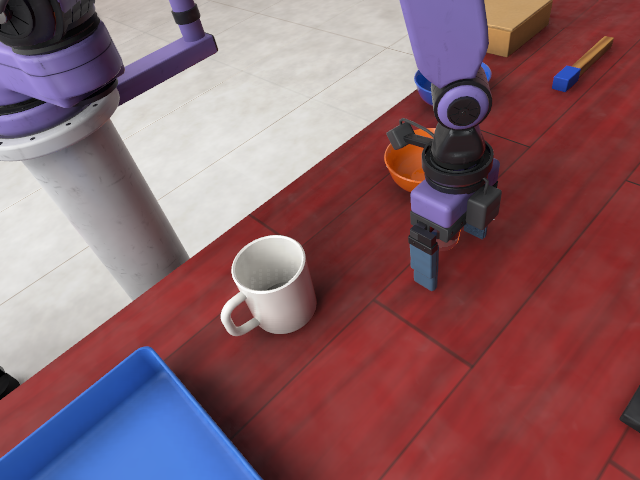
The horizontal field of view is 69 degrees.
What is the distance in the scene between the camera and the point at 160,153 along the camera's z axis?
2.257 metres

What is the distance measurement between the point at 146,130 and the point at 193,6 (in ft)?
6.428

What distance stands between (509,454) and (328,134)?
6.023 feet

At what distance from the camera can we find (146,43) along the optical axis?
10.676 ft

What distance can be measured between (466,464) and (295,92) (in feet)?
7.398

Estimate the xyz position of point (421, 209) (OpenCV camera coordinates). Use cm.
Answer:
(10.6, -3.2, 48.2)

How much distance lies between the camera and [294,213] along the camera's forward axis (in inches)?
27.83

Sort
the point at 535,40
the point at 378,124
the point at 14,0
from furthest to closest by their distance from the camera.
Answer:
the point at 535,40, the point at 378,124, the point at 14,0

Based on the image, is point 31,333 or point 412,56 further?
point 412,56

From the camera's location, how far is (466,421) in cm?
45.9

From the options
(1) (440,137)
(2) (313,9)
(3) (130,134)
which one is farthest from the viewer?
(2) (313,9)

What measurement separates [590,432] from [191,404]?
1.331ft

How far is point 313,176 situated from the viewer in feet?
2.493

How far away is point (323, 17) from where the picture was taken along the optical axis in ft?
9.996

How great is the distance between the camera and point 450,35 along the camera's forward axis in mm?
360

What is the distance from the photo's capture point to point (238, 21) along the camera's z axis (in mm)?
3247

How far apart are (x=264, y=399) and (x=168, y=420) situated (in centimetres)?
10.8

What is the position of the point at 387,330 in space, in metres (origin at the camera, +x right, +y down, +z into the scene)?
(0.079, 0.106, 0.543)

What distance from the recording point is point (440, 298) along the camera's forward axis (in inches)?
22.07

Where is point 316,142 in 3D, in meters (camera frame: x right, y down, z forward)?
(-0.016, -0.444, 2.102)

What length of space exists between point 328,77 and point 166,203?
1.129 meters

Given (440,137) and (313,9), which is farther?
(313,9)

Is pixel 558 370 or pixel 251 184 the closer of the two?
pixel 558 370
